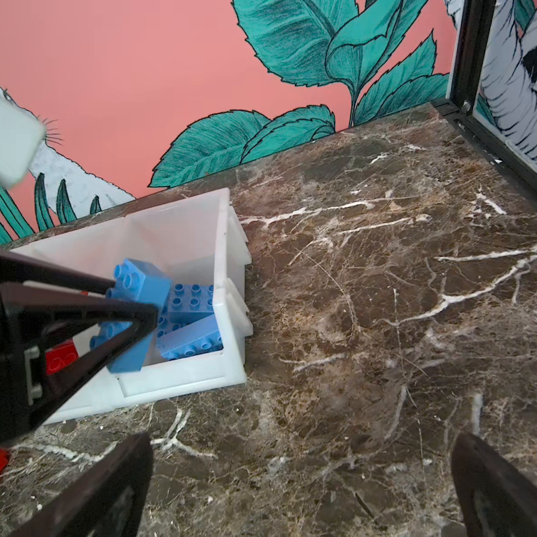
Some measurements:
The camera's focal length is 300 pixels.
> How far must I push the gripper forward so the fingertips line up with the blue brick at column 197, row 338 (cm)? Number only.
16.0
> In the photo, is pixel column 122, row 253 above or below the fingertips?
above
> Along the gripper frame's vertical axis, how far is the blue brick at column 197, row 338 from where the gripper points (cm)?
8.2 down
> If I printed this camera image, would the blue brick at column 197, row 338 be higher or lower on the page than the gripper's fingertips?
higher
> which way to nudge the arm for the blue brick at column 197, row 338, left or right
left
